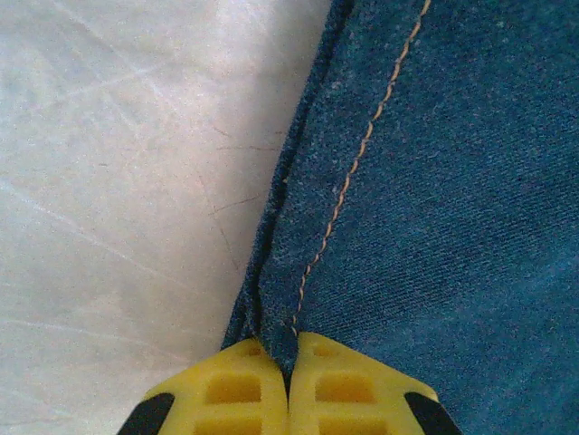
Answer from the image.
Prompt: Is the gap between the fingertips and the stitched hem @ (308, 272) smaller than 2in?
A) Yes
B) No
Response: A

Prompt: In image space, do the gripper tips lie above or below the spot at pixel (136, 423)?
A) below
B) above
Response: B

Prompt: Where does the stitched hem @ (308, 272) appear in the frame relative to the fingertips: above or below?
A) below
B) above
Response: B

